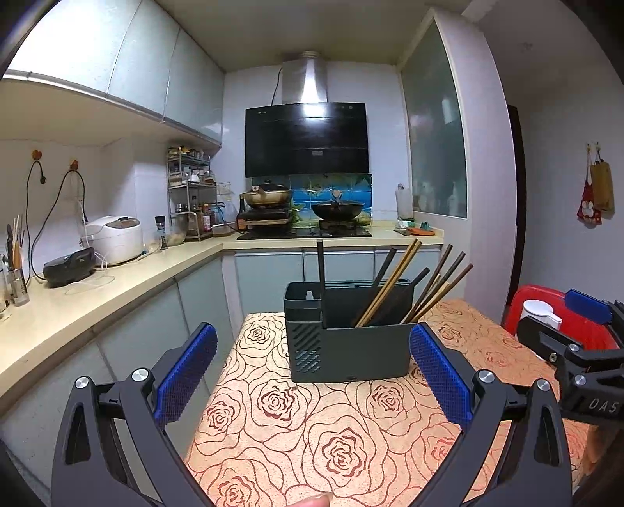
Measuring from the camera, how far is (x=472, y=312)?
0.56m

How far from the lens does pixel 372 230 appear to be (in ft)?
4.87

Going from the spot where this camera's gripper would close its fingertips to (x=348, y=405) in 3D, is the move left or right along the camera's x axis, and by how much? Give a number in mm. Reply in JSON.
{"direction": "right", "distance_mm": 57}

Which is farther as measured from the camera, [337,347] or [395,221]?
[395,221]

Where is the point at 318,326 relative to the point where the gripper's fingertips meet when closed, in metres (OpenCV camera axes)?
(0.010, 0.066, 0.220)

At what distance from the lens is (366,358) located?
0.36 m

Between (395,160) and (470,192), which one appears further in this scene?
(395,160)

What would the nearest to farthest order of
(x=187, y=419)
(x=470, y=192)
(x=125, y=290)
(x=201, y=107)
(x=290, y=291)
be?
1. (x=290, y=291)
2. (x=125, y=290)
3. (x=187, y=419)
4. (x=470, y=192)
5. (x=201, y=107)

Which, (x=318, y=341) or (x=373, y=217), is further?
(x=373, y=217)

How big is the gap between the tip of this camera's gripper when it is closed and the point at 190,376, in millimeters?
71

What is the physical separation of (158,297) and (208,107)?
135.4 centimetres

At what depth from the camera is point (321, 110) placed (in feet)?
4.68

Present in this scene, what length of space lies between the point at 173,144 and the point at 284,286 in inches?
44.78

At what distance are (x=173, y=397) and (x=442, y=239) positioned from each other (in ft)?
4.41

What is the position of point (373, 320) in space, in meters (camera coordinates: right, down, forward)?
(0.104, 0.103, 0.387)

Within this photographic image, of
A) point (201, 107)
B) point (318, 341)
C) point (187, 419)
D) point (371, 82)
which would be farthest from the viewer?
point (371, 82)

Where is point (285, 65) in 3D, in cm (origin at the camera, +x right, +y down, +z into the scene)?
(-19.5, -145.9, 137.8)

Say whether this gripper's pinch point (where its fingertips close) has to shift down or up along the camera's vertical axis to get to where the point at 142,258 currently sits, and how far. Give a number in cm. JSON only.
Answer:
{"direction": "up", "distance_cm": 3.7}

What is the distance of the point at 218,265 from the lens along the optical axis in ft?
3.96

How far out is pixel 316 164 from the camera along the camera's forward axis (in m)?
1.53

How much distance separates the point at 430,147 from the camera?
1209 mm

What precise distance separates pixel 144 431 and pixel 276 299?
1.27 meters

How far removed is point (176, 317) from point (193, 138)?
110.1 centimetres

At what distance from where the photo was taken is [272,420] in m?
0.29

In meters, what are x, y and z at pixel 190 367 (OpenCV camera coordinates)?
(-0.050, 0.044, 0.082)

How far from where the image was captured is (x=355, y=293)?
37.9cm

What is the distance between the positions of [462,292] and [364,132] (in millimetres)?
1184
